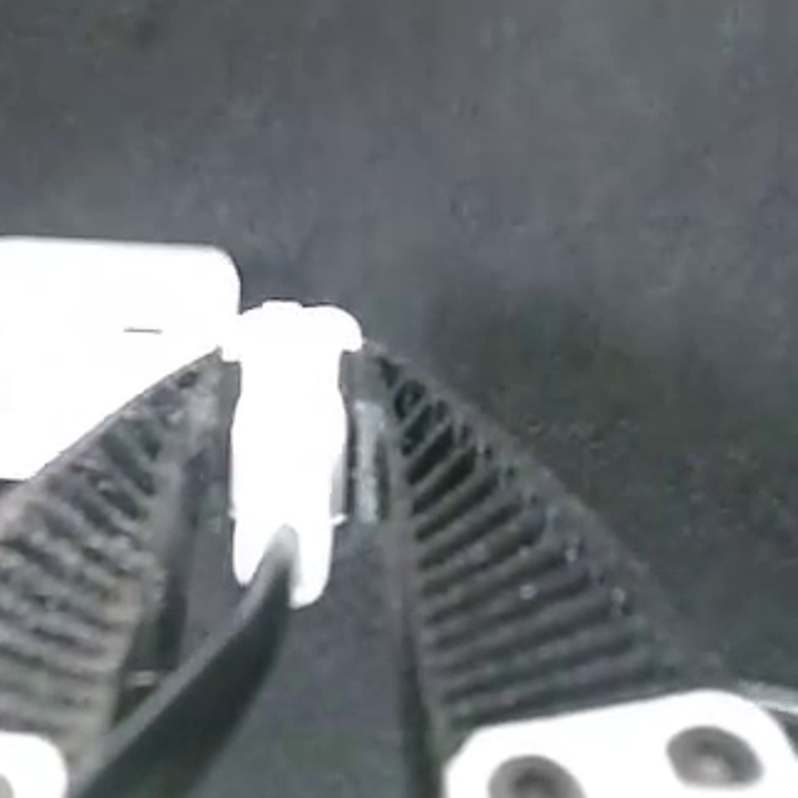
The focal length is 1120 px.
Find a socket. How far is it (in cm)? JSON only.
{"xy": [28, 350], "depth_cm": 14.4}
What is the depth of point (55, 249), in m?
0.152
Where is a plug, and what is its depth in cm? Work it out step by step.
Position in the image: (288, 417)
Edges: (233, 448), (346, 460)
Apparent span = sqrt((346 - 233)^2 + (460 - 448)^2) = 114 px
Actual span ≈ 1.2 cm
Depth = focal length * actual span / apparent span = 1120 * 1.2 / 114 = 11.8 cm
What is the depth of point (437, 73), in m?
0.156
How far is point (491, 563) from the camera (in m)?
0.095
